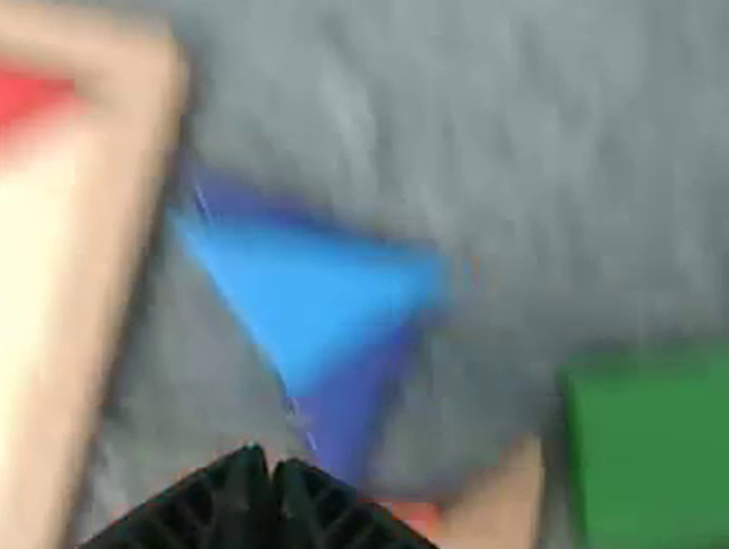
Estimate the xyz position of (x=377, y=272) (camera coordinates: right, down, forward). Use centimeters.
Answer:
(0.2, 0.0, 17.6)

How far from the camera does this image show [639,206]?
0.19 m

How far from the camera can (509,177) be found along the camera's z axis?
0.616ft

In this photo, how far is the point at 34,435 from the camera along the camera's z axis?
16.9cm

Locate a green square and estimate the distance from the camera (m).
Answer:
(672,450), 0.182 m

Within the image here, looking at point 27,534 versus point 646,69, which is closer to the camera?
point 27,534

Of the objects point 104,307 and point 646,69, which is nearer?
point 104,307

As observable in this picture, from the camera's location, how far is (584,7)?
19.1 cm

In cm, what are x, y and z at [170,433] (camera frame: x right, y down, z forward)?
(-3.5, 2.9, 17.9)

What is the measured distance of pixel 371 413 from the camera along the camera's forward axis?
17.9 centimetres

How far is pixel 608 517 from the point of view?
18.0cm

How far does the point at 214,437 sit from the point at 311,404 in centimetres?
2.1

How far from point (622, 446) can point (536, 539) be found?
0.02 m

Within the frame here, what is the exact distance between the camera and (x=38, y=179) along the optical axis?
0.561ft

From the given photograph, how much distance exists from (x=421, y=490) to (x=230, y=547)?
7.9 cm

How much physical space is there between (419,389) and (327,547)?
0.08 meters

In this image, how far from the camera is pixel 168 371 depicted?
0.590 ft

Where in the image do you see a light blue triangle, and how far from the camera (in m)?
(318, 289), 0.173 m
